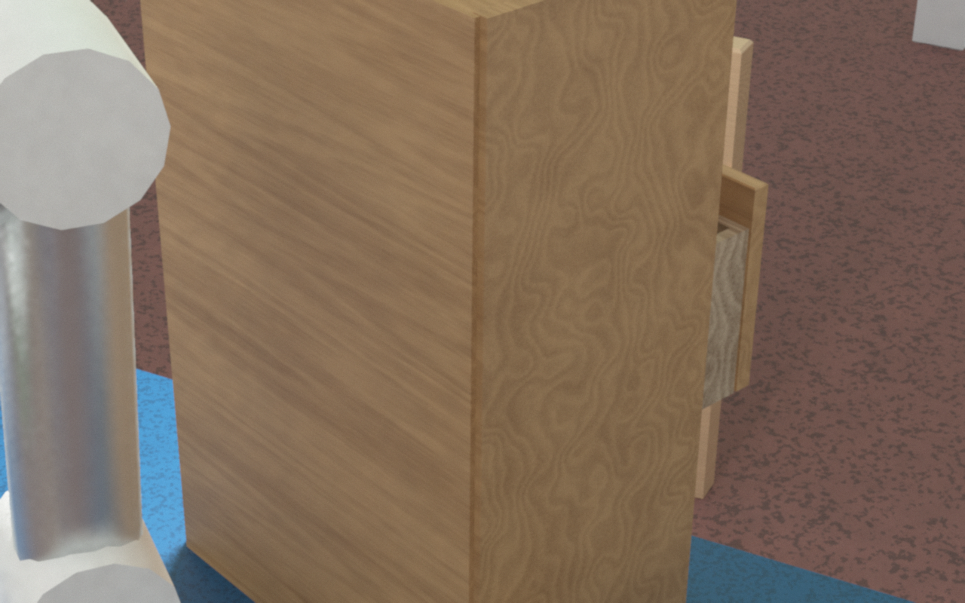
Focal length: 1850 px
**Question:** The surface at <30, 316> and the surface at <273, 522>: which one is nearer to the camera?
**Answer:** The surface at <30, 316>.

**Question:** Give me the depth of the surface at <77, 339>. No need to be exact.
**Answer:** Around 964 millimetres.

**Question:** What distance separates the surface at <461, 81> from the camera? No need to be exact.
**Answer:** It's about 894 millimetres away.

**Question:** Depth to the surface at <53, 599>, please. No need to be exact.
**Answer:** The surface at <53, 599> sits about 1016 millimetres away.

**Question:** Camera-to-surface at <338, 74> range? No need to be exact.
**Answer:** Looks like 970 millimetres.

